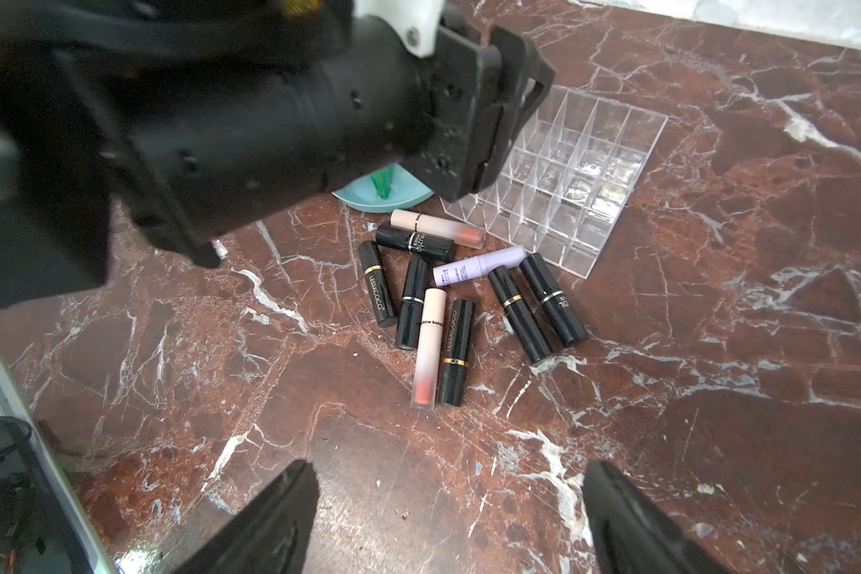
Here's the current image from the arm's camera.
Determine whether the gripper fingers lie to the left or right of the pale pink tube at <435, 295> in image coordinates.
right
State whether the fingertips appear to the right or left of the lilac tube at <473, 268> in the image.
left
Picture the gripper moving 3 in forward the way it points: would its fingertips end up short of the pale pink tube at <435, 295>? (Y/N)
Y
